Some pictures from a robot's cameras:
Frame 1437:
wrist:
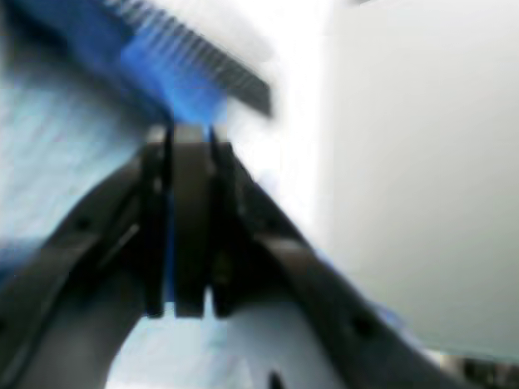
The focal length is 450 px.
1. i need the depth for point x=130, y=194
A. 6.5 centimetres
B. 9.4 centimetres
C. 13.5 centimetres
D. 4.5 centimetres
B.
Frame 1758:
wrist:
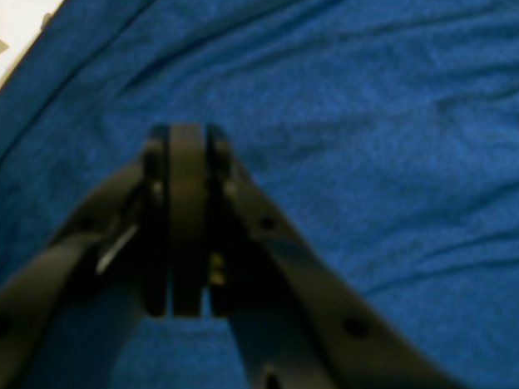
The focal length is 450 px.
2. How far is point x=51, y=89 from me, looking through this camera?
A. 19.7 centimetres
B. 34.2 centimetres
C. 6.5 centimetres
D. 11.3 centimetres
A.
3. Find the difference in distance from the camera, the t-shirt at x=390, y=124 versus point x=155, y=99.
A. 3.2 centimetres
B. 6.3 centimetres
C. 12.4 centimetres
B.
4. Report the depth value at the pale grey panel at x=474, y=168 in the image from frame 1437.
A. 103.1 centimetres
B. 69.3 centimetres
B.
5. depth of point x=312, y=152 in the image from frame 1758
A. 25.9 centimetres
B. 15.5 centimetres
A.
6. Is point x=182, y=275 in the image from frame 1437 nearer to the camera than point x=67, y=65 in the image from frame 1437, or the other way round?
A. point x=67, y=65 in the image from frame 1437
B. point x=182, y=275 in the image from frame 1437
B.
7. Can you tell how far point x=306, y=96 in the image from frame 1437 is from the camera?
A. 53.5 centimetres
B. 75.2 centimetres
B.
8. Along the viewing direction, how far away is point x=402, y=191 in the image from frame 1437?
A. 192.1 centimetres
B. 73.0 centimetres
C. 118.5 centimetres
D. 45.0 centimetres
B.
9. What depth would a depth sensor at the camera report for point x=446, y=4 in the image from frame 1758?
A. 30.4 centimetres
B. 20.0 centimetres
A.
